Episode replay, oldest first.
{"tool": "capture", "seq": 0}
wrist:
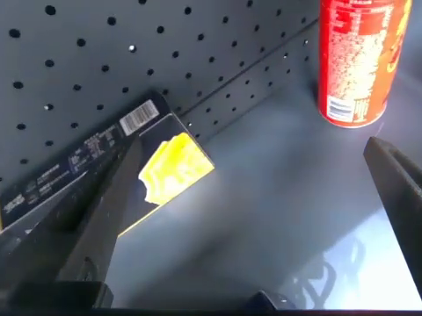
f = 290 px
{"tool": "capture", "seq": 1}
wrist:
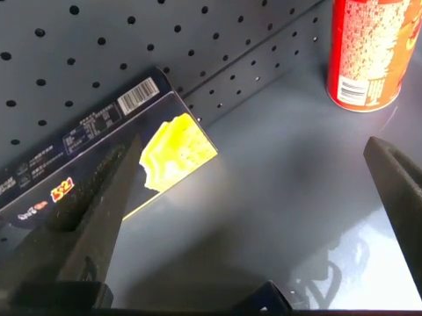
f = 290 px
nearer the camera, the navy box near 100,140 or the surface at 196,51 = the navy box near 100,140
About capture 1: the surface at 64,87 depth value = 20.8 centimeters
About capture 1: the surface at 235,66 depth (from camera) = 27.0 centimeters
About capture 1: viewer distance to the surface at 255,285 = 22.5 centimeters
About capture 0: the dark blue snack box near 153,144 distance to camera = 23.4 centimeters
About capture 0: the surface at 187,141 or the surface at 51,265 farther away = the surface at 187,141
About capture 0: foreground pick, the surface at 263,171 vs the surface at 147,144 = the surface at 147,144
